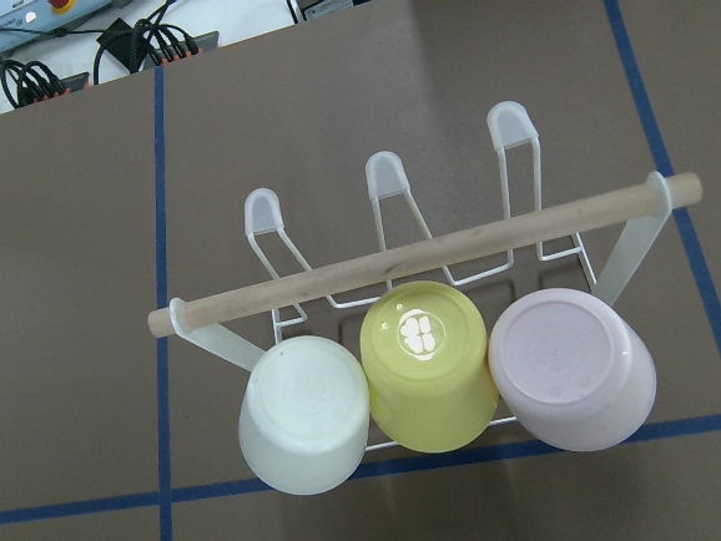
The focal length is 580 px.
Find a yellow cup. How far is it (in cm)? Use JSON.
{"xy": [428, 380], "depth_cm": 24.8}
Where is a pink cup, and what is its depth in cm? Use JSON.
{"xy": [573, 367], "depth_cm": 23.4}
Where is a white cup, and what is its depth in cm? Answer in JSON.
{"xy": [302, 418], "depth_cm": 26.0}
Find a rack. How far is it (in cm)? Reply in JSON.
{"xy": [386, 172], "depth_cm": 28.9}
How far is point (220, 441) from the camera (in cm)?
43.7
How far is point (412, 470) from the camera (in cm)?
39.5
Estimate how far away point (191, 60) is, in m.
0.552
